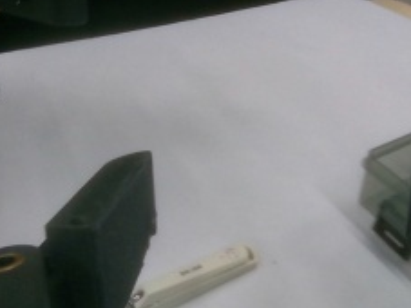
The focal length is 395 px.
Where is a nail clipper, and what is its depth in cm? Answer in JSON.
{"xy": [191, 281], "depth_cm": 20.6}
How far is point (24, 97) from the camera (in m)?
0.339
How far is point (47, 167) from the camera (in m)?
0.272
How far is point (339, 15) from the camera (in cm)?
49.7
